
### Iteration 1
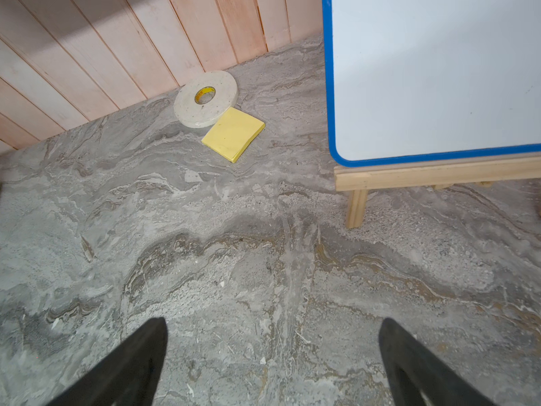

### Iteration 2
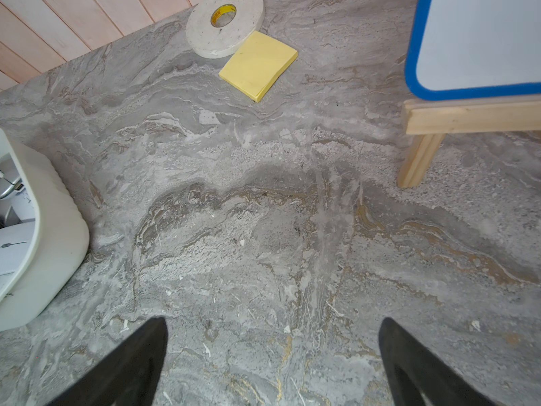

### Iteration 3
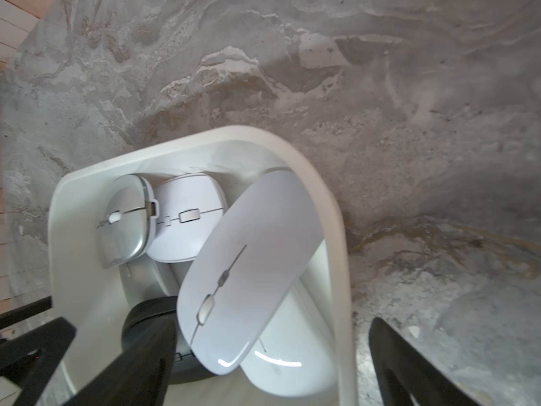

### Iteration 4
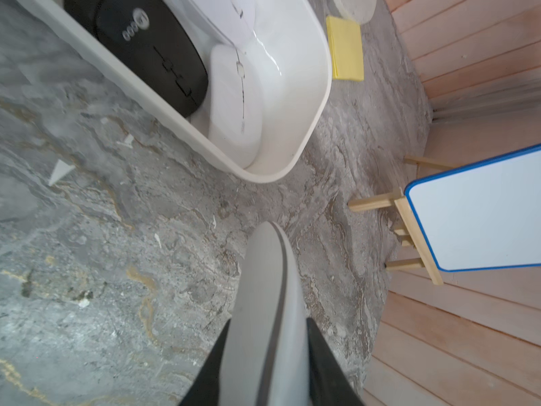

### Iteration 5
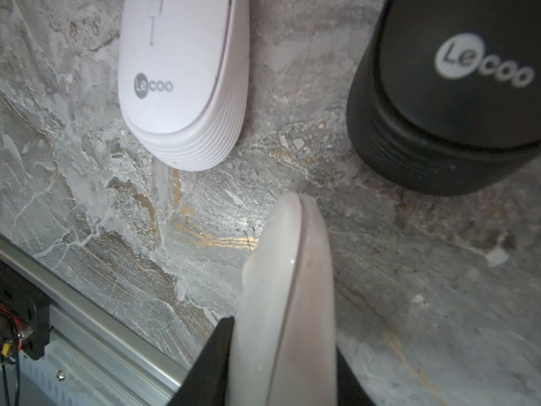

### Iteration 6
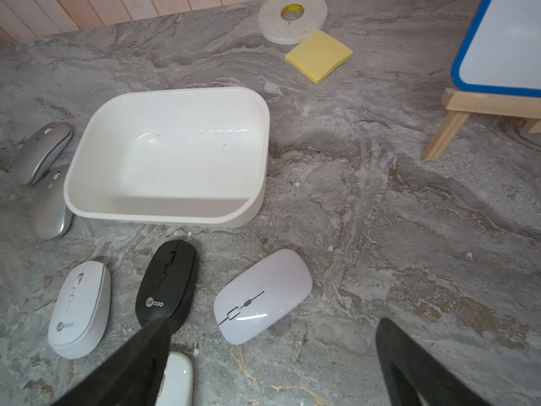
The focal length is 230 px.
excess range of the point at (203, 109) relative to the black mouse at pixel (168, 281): 6.6 cm
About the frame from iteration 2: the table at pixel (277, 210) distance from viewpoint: 23.9 cm
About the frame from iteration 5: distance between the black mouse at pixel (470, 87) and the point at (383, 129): 2.1 cm
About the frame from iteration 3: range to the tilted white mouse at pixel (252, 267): 11.6 cm
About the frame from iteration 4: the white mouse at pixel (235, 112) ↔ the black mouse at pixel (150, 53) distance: 7.6 cm
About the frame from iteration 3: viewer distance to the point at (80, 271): 20.6 cm
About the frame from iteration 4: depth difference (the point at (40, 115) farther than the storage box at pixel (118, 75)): 3.1 cm
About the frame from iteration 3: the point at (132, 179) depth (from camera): 16.8 cm
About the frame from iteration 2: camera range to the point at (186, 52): 35.7 cm
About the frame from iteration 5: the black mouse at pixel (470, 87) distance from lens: 5.6 cm
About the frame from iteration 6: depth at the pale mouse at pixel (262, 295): 24.0 cm
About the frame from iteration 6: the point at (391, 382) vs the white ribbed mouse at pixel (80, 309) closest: the point at (391, 382)
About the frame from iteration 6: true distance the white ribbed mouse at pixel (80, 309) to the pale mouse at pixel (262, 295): 21.2 cm
